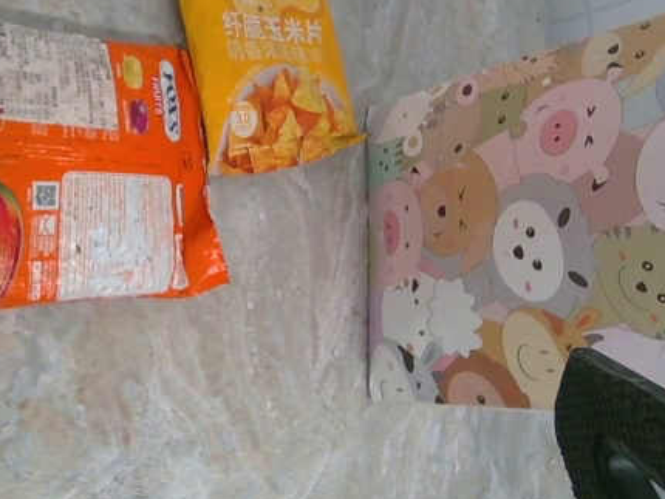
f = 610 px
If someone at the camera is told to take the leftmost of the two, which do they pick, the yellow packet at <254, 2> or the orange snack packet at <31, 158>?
the orange snack packet

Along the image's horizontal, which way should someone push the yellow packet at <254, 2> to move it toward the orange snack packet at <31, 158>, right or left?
left

